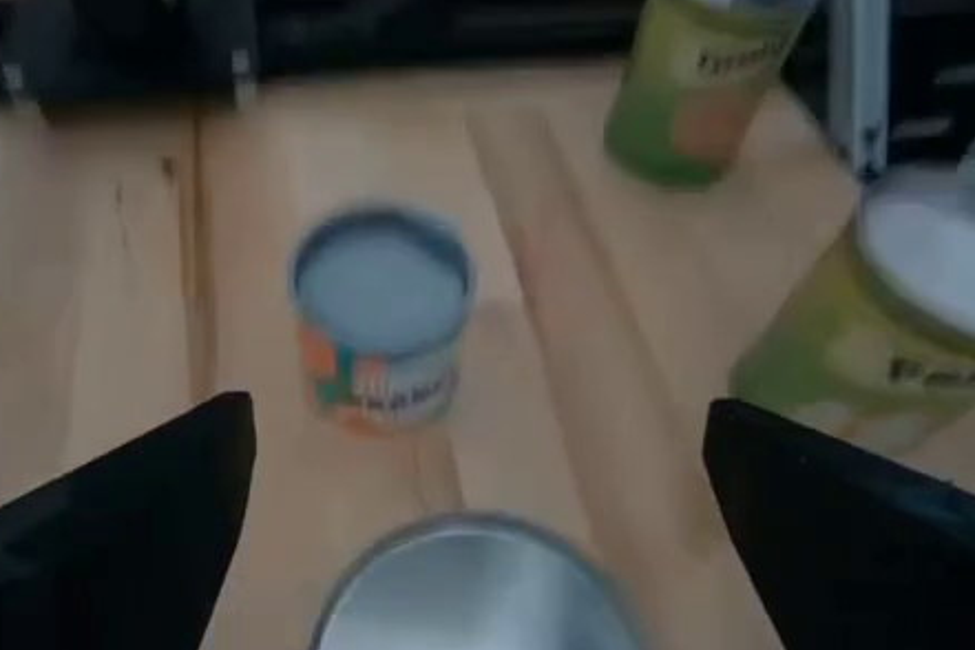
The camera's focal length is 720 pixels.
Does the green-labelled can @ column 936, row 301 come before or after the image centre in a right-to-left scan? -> before
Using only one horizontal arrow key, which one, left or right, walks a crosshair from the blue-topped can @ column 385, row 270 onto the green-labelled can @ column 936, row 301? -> right
